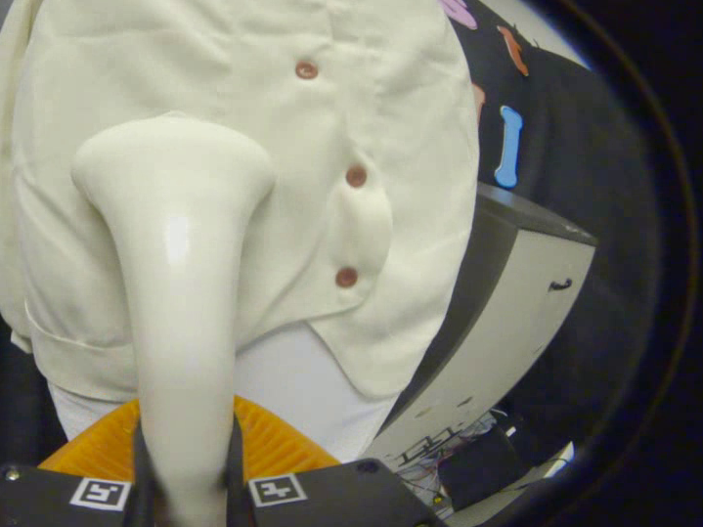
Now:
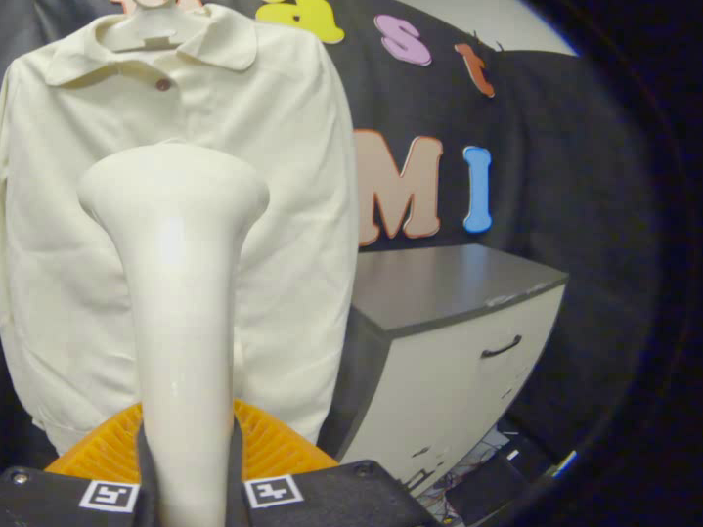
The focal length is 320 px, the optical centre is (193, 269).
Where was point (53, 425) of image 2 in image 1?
[48, 338]
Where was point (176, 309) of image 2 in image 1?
moved
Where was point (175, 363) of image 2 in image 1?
moved
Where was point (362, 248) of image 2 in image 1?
hidden
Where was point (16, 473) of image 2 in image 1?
on the gripper
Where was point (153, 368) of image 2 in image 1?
moved
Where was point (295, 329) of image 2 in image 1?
[432, 192]
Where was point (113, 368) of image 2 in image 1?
hidden
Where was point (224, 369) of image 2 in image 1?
moved
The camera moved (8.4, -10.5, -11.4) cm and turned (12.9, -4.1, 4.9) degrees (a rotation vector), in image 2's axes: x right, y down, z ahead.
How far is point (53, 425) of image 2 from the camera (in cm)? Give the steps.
Same point in image 1: (48, 338)
Lens distortion: too large to triangulate
Depth by eye ≈ 31.7 cm
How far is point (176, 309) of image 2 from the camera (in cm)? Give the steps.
Same point in image 1: it moved, so can't triangulate
Depth by eye ≈ 11.4 cm
